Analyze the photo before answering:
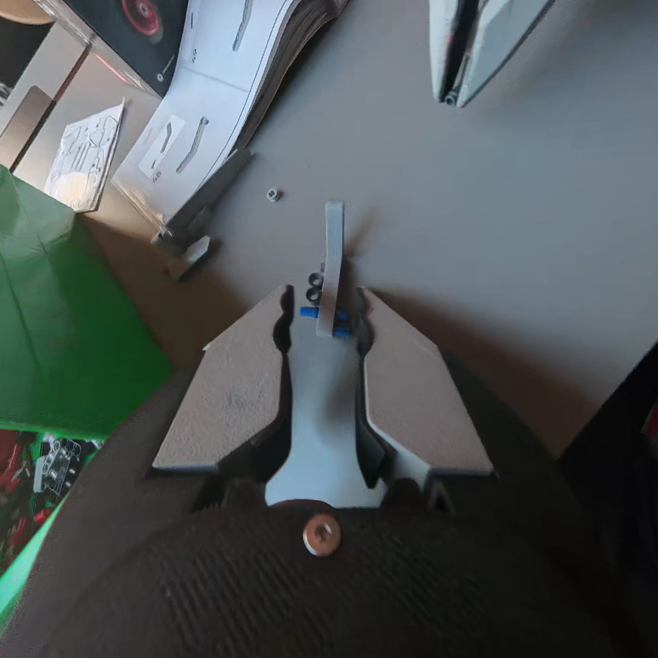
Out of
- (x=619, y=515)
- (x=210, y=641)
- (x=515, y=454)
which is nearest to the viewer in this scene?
(x=210, y=641)

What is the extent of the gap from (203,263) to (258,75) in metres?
0.12

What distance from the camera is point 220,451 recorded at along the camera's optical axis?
0.219 ft

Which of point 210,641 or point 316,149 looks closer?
point 210,641

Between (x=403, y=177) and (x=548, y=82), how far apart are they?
0.07 metres

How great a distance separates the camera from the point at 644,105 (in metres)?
0.12

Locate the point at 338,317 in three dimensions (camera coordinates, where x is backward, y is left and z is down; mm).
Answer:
(-151, -5, -6)

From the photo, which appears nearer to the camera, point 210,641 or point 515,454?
point 210,641

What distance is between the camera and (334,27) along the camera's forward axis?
0.653 ft

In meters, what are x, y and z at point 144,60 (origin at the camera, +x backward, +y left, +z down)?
(-0.239, 0.148, -0.215)

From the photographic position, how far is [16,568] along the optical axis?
0.14 m

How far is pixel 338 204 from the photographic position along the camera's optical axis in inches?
5.39

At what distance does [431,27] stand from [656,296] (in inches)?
5.06

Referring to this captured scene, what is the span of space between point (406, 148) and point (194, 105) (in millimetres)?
181

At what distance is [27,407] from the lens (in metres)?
0.10

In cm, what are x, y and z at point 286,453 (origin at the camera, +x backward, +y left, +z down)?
(-7.7, 1.0, 3.1)

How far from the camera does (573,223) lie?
12.4cm

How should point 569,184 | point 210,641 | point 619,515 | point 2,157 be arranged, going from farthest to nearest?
point 2,157
point 619,515
point 569,184
point 210,641

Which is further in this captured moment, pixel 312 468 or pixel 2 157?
pixel 2 157

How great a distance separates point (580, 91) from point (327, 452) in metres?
0.19

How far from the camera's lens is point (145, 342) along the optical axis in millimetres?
193

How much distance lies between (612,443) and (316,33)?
0.32 m

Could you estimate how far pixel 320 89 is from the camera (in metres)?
0.19
